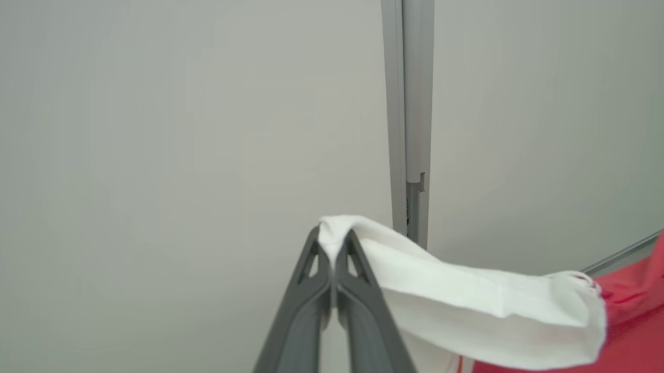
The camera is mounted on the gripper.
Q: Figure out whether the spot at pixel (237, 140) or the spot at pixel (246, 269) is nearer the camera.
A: the spot at pixel (237, 140)
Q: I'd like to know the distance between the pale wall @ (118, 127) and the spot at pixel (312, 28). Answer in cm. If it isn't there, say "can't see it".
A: around 20.2 centimeters
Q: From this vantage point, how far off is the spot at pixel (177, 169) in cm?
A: around 32.0 centimeters
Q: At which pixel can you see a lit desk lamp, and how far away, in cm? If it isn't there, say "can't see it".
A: can't see it
